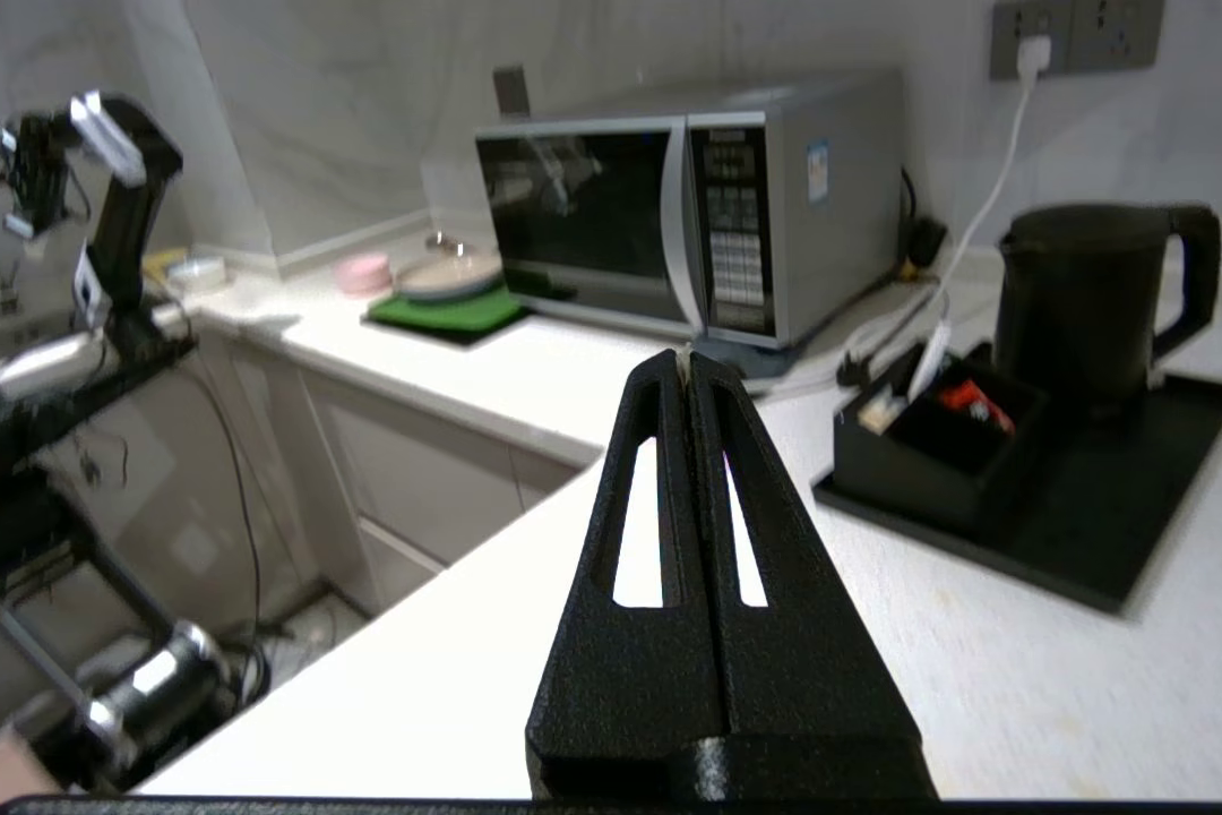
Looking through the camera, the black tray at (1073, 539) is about 22 in away.
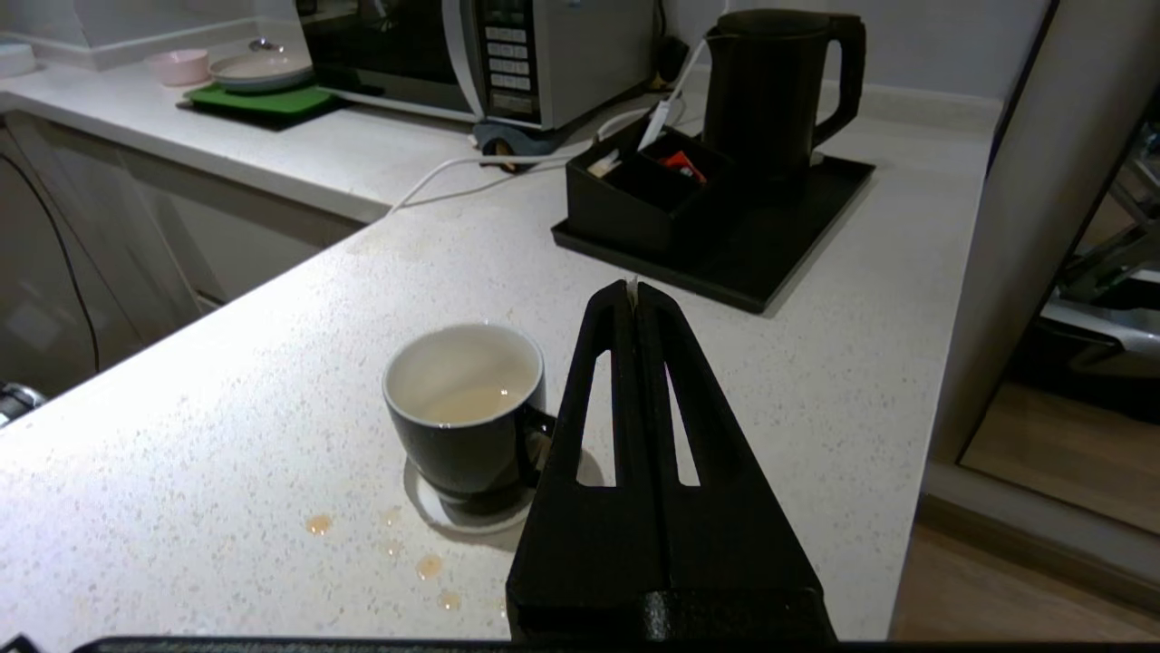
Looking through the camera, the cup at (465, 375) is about 15 in away.
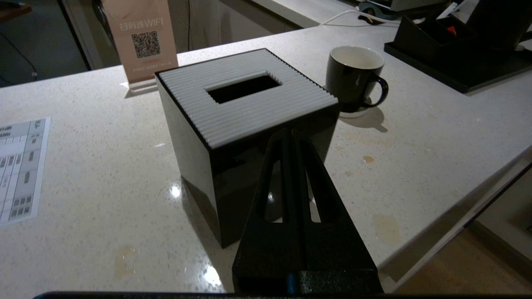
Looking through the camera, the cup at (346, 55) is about 19 in away.
